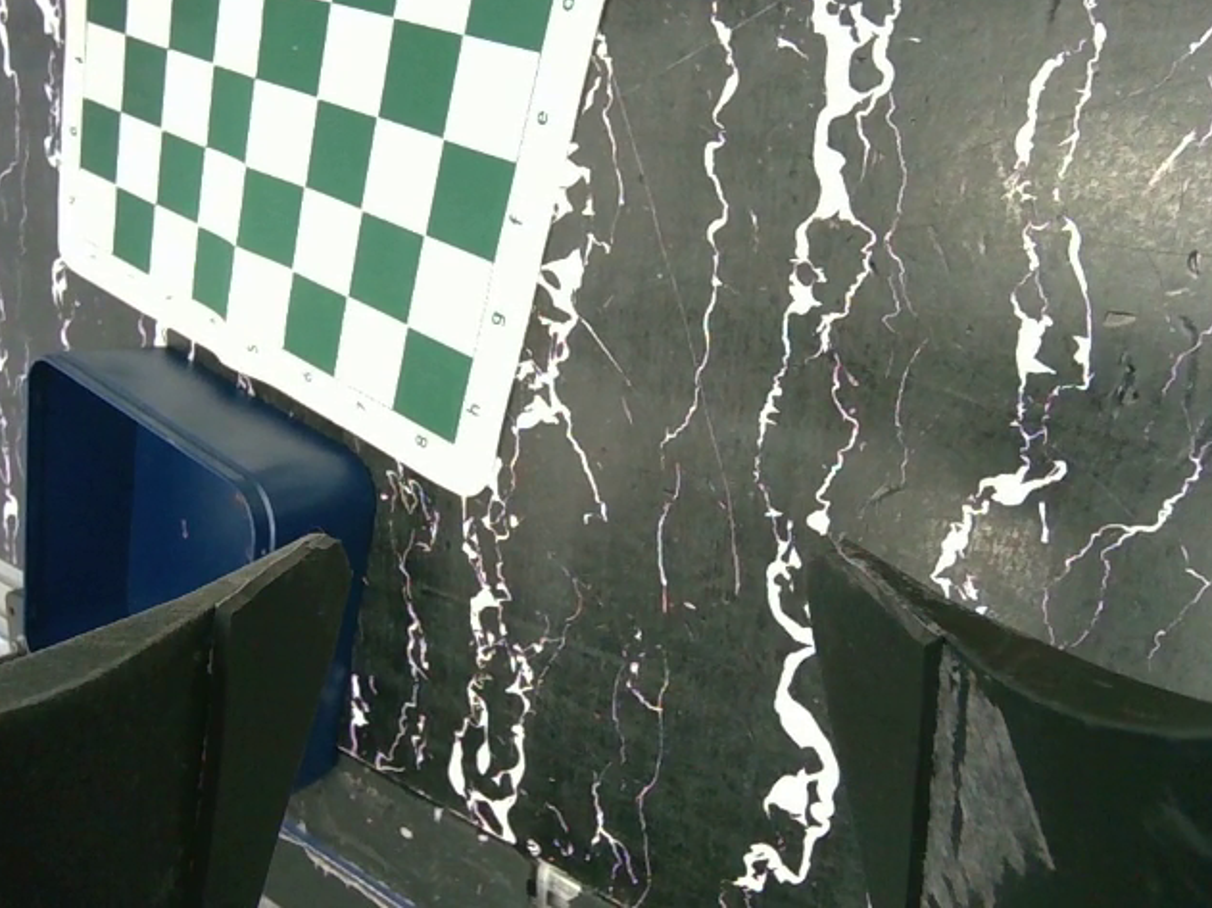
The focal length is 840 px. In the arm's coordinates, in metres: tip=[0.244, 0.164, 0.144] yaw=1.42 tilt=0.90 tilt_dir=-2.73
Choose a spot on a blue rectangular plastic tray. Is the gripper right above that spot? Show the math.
Blue rectangular plastic tray: at (179, 480)
Going straight down, the gripper lands at: (820, 459)
Gap right in the picture ≈ -0.350 m
Gap up in the picture ≈ -0.038 m
Picture right, in the arm's axes = (cos(yaw), sin(yaw)) = (cos(1.42), sin(1.42)) = (0.150, 0.989)
Picture up, in the arm's axes = (-sin(yaw), cos(yaw)) = (-0.989, 0.150)
Move = gap right · picture right + gap up · picture up = -0.350 · (0.150, 0.989) + (-0.038) · (-0.989, 0.150) = (-0.015, -0.352) m
Target = tip + move = (0.244, 0.164) + (-0.015, -0.352) = (0.229, -0.188) m
Distance to move = √((-0.015)² + (-0.352)²) = 0.352 m
Lined up (within 0.02 m)? 0.352 ≥ 0.02, so no
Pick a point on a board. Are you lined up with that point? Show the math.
Board: at (321, 129)
Going straight down, the gripper lands at: (820, 459)
Gap right in the picture ≈ -0.215 m
Gap up in the picture ≈ 0.124 m
Picture right, in the arm's axes = (cos(yaw), sin(yaw)) = (cos(1.42), sin(1.42)) = (0.150, 0.989)
Picture up, in the arm's axes = (-sin(yaw), cos(yaw)) = (-0.989, 0.150)
Move = gap right · picture right + gap up · picture up = -0.215 · (0.150, 0.989) + 0.124 · (-0.989, 0.150) = (-0.155, -0.194) m
Target = tip + move = (0.244, 0.164) + (-0.155, -0.194) = (0.089, -0.030) m
Distance to move = √((-0.155)² + (-0.194)²) = 0.248 m
Lined up (within 0.02 m)? 0.248 ≥ 0.02, so no
